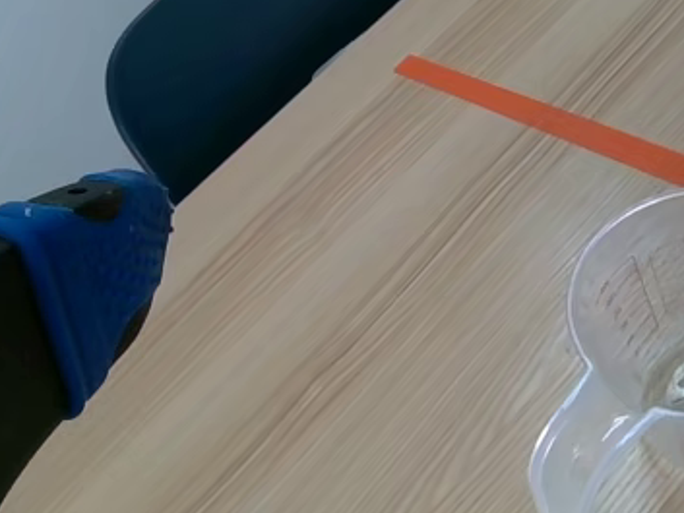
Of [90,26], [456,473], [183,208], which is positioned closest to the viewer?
[456,473]

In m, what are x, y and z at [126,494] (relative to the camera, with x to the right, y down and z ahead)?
(-0.116, 0.129, 0.428)

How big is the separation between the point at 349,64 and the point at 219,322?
0.235m

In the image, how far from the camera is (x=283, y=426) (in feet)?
1.337

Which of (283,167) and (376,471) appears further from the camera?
(283,167)

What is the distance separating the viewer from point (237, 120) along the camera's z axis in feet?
2.123

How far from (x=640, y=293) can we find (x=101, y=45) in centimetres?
121.8

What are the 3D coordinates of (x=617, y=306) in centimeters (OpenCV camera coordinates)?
(11.2, 2.1, 30.3)

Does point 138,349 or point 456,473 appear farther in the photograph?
point 138,349

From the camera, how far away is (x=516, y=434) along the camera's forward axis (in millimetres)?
346

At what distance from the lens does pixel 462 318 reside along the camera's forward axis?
1.306 feet

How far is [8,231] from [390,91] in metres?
0.477

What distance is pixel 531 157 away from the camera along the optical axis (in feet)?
1.457

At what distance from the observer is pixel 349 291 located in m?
0.446

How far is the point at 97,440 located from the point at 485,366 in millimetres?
237

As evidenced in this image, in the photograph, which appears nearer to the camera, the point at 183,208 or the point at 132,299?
the point at 132,299

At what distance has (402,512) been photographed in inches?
13.73

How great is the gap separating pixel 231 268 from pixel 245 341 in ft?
0.213

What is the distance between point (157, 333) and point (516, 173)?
0.808 ft

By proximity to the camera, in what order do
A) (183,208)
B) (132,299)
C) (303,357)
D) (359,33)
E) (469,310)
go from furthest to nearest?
(359,33), (183,208), (303,357), (469,310), (132,299)

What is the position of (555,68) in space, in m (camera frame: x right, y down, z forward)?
(0.139, -0.122, 0.482)

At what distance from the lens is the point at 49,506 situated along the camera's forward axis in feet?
1.471

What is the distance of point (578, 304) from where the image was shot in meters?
0.273
